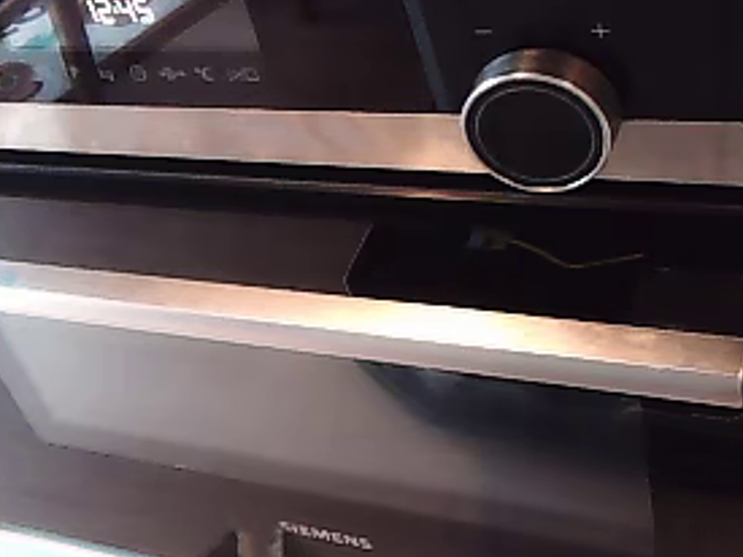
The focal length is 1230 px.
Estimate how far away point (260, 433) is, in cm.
58.0
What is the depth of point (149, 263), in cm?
50.4
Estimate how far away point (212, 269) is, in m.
0.490
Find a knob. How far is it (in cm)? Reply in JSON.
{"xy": [541, 109], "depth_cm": 35.7}
